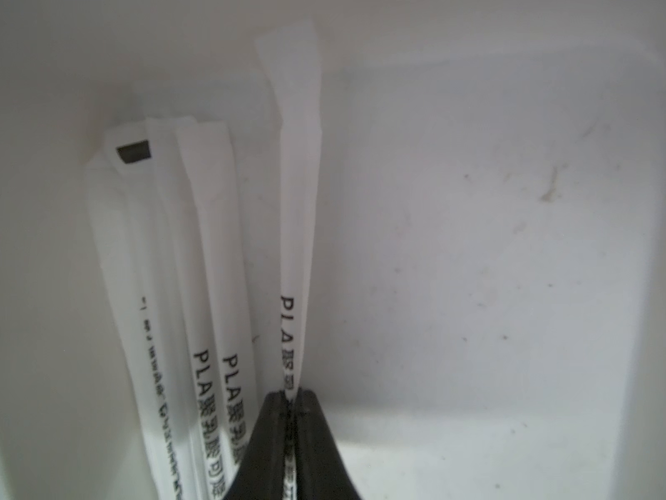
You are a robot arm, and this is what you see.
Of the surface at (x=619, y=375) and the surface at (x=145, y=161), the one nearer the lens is the surface at (x=145, y=161).
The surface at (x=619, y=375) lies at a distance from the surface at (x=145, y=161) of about 14.9 centimetres.
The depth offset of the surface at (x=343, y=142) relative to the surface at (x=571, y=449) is -2.3 centimetres.
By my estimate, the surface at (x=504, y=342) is 9.2 centimetres from the camera.
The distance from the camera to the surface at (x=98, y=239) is 7.2 centimetres.
